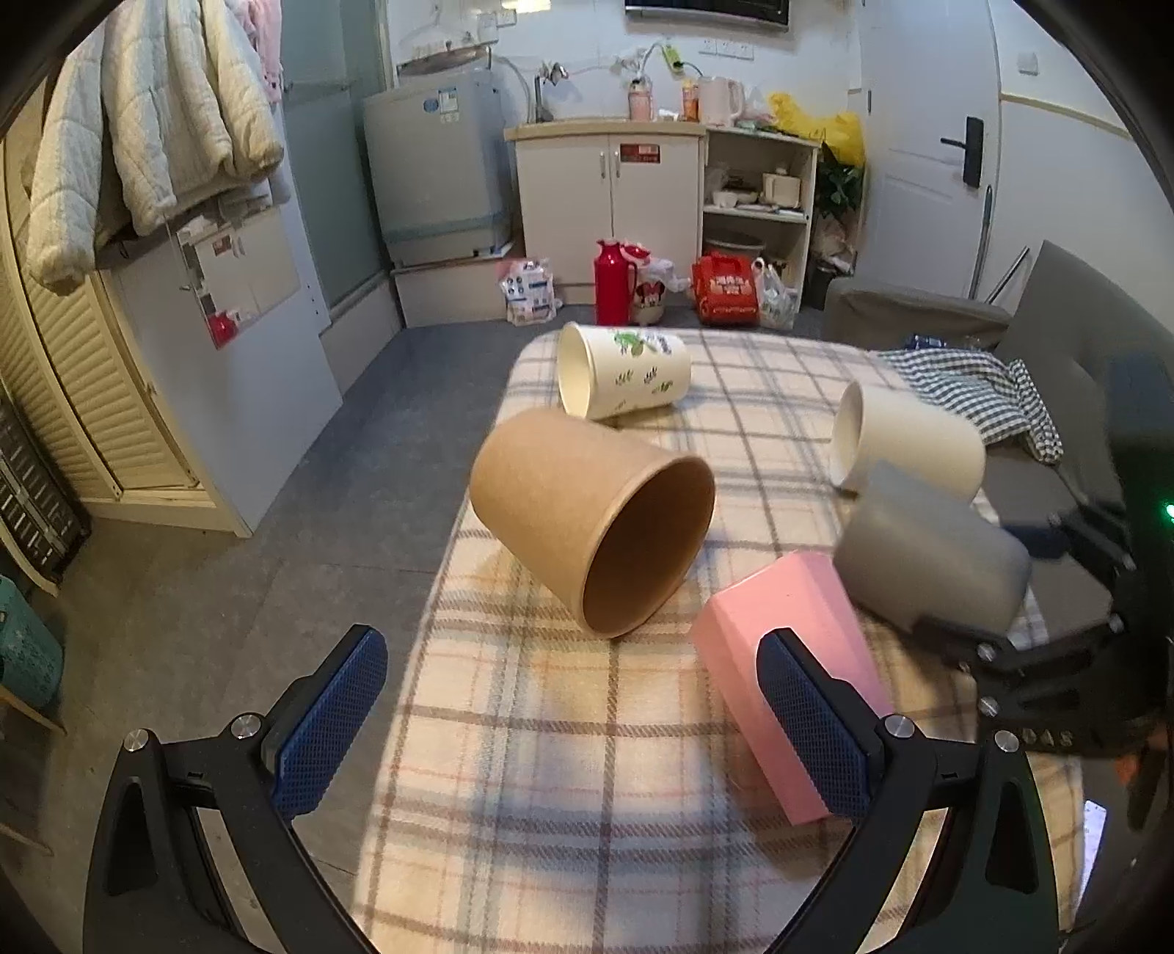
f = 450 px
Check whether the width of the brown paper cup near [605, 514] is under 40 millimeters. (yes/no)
No
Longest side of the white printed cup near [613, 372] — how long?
~97 millimeters
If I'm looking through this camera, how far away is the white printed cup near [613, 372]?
~281 millimeters
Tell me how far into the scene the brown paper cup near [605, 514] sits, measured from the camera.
~154 millimeters
